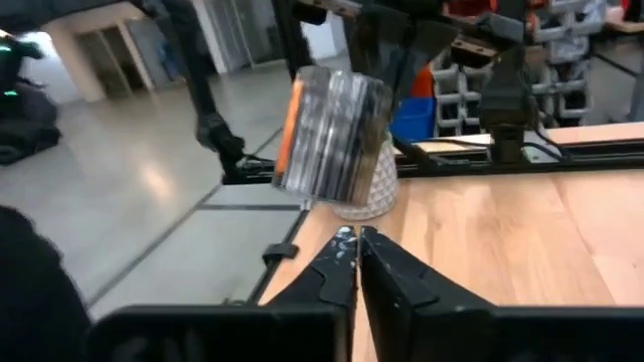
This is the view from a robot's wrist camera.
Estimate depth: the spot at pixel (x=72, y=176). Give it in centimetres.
402.9 cm
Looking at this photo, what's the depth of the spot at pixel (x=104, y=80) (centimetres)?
542.2 cm
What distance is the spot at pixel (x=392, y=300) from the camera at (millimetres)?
69 mm
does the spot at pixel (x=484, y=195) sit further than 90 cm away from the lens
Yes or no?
no
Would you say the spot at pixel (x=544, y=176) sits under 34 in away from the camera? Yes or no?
yes
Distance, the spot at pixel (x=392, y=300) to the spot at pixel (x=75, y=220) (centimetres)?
367.0 cm
